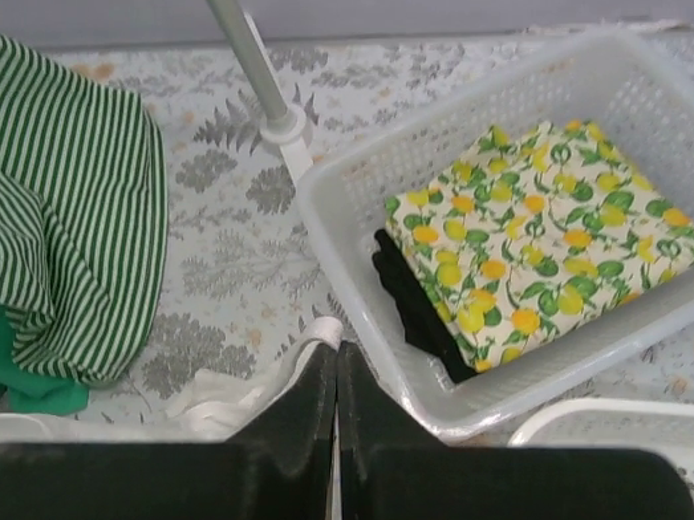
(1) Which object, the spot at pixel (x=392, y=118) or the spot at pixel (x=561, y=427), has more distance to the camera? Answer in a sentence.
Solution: I think the spot at pixel (x=392, y=118).
